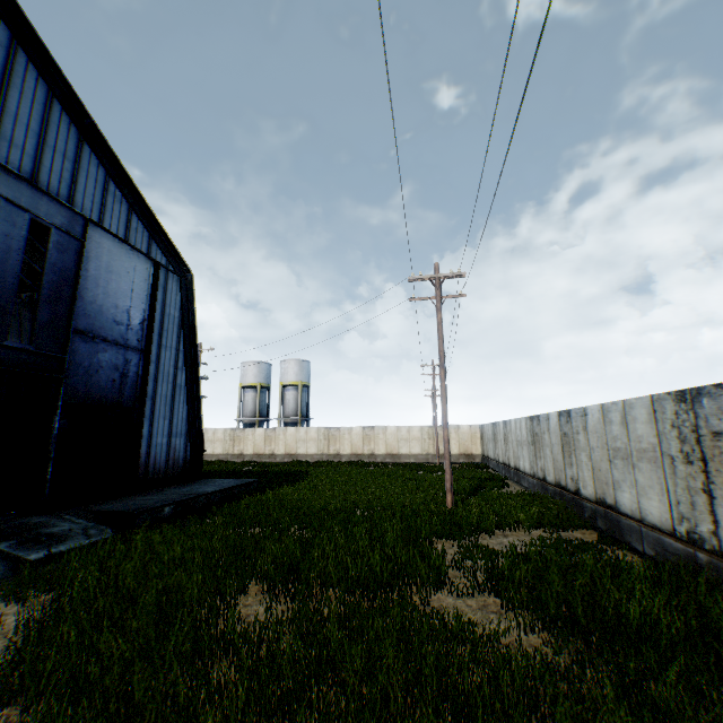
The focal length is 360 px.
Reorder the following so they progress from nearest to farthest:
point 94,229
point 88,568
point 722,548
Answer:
1. point 722,548
2. point 88,568
3. point 94,229

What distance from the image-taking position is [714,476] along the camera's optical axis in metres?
6.32

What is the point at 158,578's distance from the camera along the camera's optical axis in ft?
21.2

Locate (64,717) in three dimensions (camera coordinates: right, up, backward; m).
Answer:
(-2.89, -3.47, -3.52)

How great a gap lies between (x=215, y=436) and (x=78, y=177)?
32.0 m

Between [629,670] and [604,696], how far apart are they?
2.56ft

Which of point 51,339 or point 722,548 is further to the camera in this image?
point 51,339

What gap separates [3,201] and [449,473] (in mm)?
16930

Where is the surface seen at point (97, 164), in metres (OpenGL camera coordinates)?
(-10.58, 7.91, -14.50)

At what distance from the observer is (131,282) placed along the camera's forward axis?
15.9 metres

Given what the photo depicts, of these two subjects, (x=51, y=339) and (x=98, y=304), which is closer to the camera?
(x=51, y=339)

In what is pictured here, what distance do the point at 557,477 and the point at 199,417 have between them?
57.5 feet

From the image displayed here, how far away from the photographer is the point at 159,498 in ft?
44.9

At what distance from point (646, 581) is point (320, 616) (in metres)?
5.53

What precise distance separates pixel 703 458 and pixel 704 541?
5.10 ft

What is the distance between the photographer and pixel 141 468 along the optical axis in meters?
16.0

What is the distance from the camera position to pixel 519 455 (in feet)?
66.6

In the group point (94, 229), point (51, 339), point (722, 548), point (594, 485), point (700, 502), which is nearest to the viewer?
point (722, 548)

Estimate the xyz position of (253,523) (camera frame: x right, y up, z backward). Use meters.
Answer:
(-3.54, -5.33, -11.88)

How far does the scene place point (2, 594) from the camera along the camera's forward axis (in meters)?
6.70

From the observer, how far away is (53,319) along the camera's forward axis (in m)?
12.3

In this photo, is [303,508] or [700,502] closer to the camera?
[700,502]

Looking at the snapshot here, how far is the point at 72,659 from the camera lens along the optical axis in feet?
14.3
